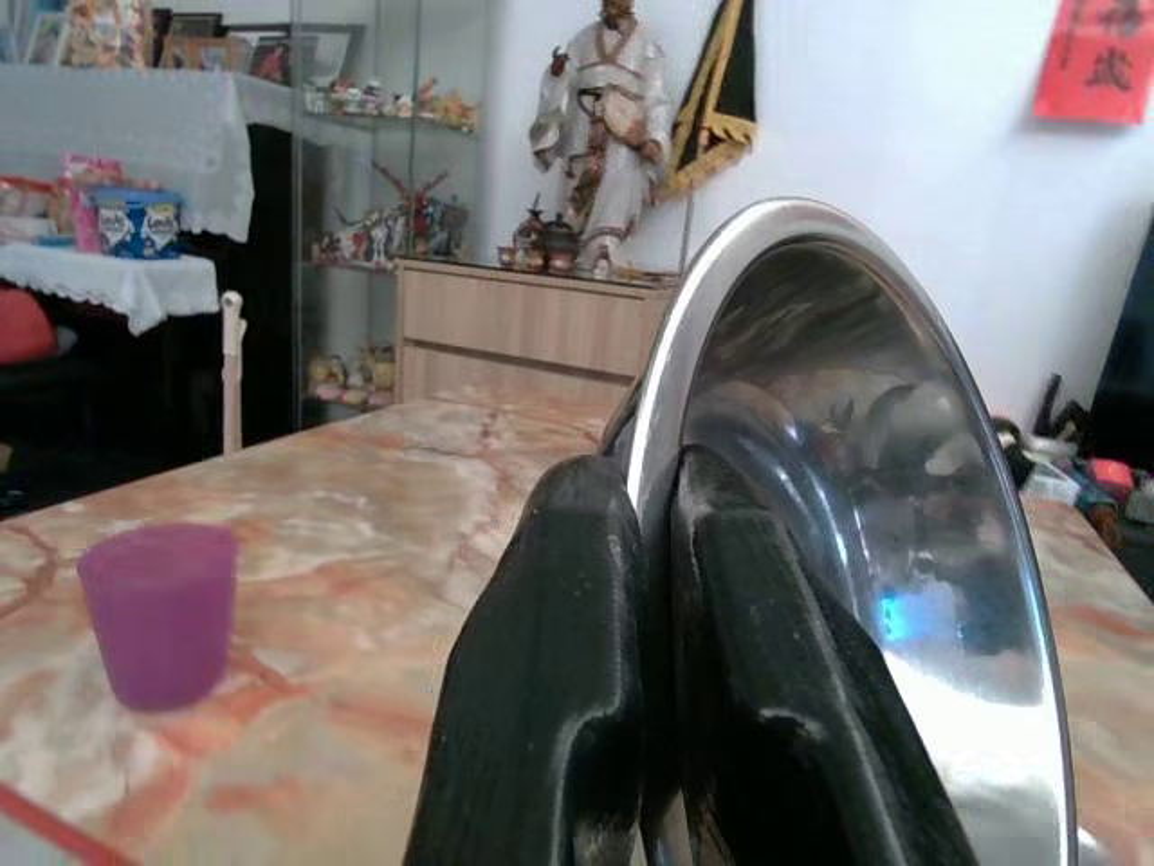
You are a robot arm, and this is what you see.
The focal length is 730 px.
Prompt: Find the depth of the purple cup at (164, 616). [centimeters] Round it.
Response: 35 centimeters.

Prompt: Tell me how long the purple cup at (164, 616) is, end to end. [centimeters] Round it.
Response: 10 centimeters.

